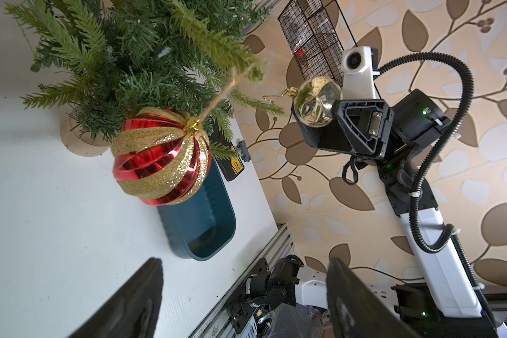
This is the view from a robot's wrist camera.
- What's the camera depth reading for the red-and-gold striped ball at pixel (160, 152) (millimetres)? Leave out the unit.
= 151
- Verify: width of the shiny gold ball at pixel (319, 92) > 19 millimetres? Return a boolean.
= True
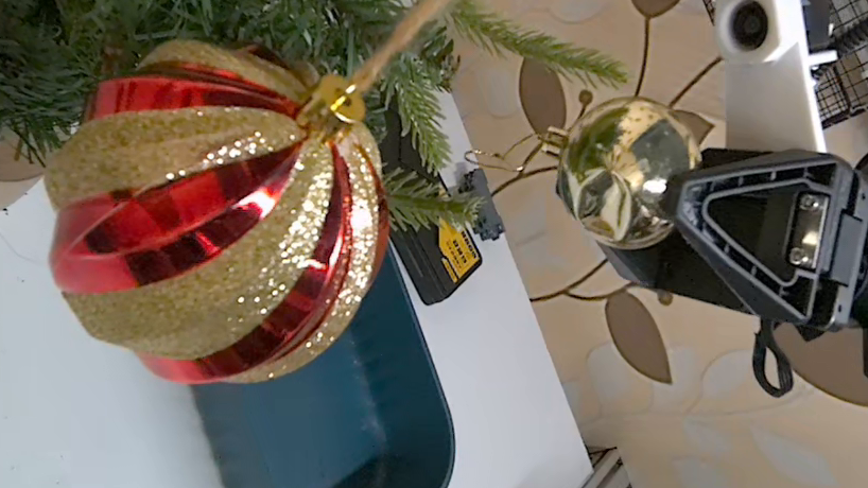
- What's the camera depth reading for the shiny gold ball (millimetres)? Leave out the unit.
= 283
